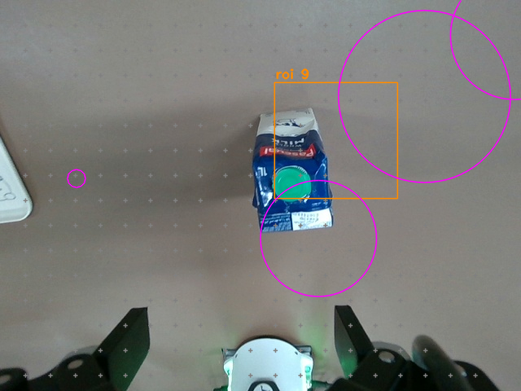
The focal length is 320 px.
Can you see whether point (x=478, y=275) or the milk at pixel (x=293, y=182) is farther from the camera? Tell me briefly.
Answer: Point (x=478, y=275) lies farther out.
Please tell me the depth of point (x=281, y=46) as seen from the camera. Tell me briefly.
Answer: Maybe 42.2cm.
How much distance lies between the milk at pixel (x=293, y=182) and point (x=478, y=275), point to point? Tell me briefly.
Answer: The distance is about 48.5cm.
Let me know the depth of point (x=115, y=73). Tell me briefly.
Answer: About 44.3cm from the camera.
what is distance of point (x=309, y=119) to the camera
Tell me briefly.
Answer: It's about 39.7cm away.
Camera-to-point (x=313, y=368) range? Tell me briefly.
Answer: Approximately 68.5cm.
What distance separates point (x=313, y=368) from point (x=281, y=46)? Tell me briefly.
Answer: The distance is about 64.2cm.
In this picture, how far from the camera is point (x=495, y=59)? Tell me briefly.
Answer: That's 41.9cm.
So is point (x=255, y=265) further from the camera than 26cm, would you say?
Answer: Yes.
